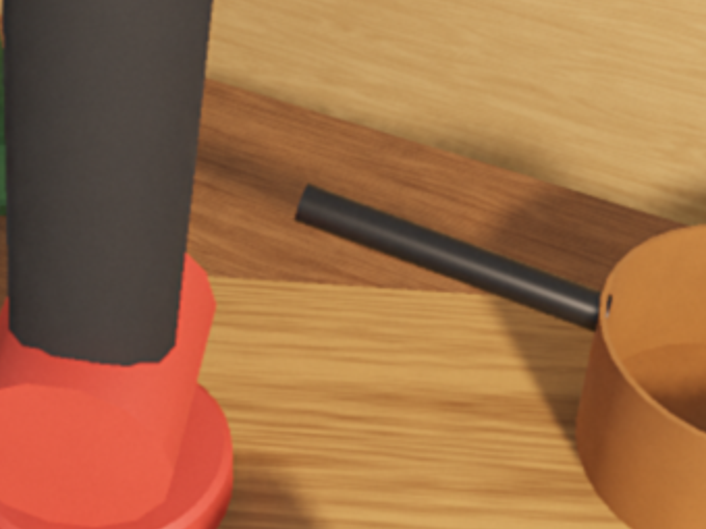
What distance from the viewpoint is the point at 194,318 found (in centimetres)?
65.6

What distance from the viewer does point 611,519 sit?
0.717m

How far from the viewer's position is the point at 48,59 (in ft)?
1.600

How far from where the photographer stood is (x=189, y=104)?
52.3 cm

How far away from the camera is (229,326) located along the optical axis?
31.84 inches

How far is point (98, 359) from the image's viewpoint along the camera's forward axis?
23.37 inches

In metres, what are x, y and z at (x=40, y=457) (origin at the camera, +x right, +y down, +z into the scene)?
(-0.143, 0.088, 0.616)

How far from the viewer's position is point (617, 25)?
112.6 cm

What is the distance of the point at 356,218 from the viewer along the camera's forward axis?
2.319 ft

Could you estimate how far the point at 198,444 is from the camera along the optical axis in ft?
2.286
